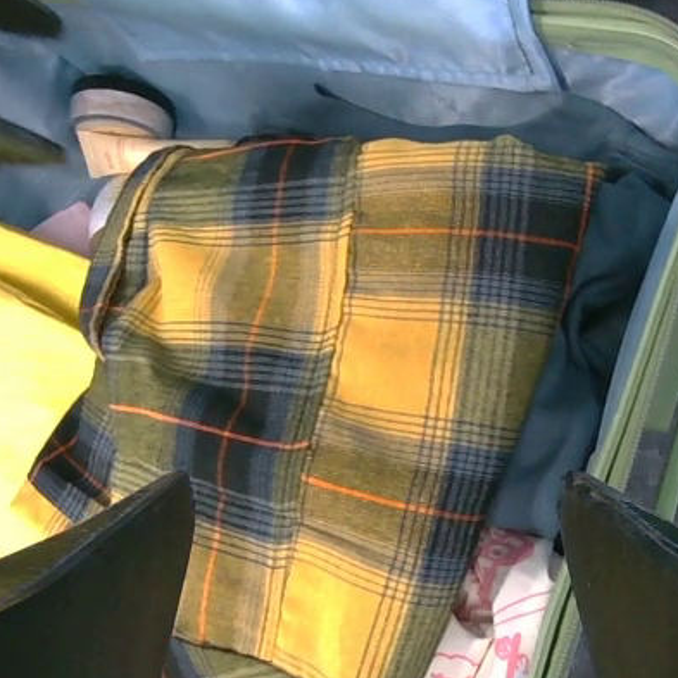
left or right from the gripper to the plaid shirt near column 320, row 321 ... Left
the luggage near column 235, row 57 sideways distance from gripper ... 73 millimetres left
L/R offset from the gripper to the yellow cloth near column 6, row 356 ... 210 millimetres left
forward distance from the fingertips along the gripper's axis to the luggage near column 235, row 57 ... 277 millimetres
